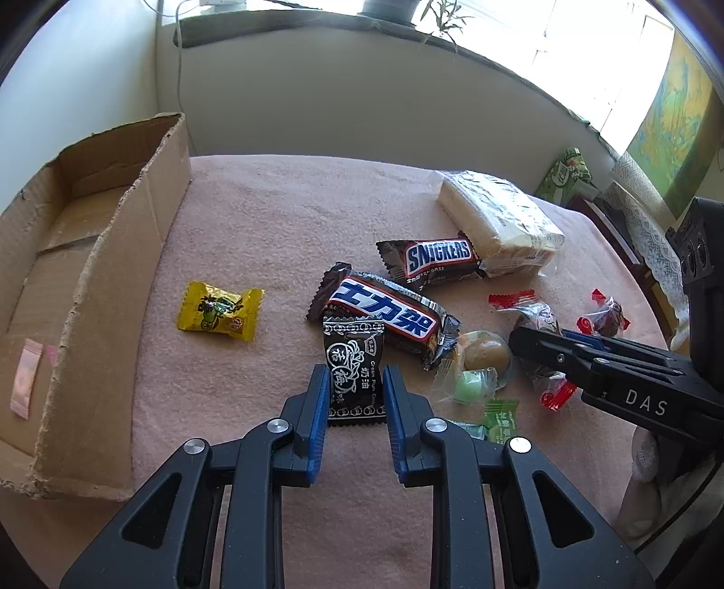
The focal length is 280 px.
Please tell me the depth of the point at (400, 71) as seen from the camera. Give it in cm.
46.3
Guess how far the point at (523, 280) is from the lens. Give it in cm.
20.7
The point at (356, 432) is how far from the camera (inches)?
4.6
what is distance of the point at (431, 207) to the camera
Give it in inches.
9.3
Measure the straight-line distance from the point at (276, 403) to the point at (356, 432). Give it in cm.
3.9
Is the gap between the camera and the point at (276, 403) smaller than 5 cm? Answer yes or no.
no
